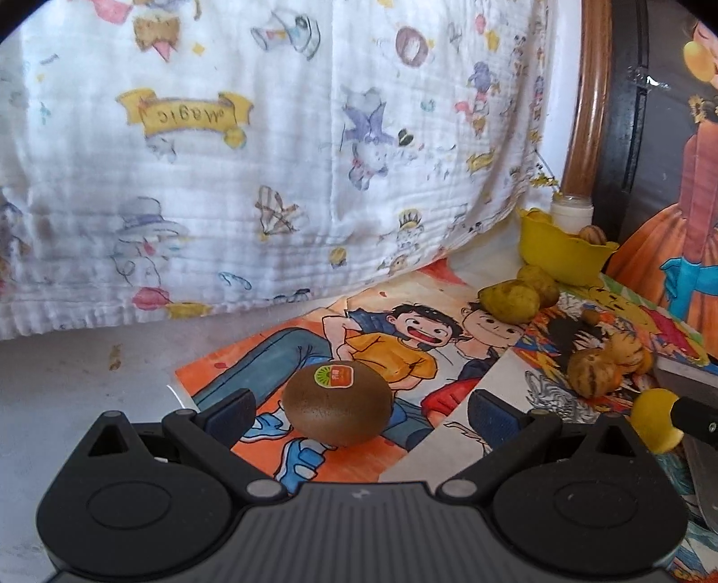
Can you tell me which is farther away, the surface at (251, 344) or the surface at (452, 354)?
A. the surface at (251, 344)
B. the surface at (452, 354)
B
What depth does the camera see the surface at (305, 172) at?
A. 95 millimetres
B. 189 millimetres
B
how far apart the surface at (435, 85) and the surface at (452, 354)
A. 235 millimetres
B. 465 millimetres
A
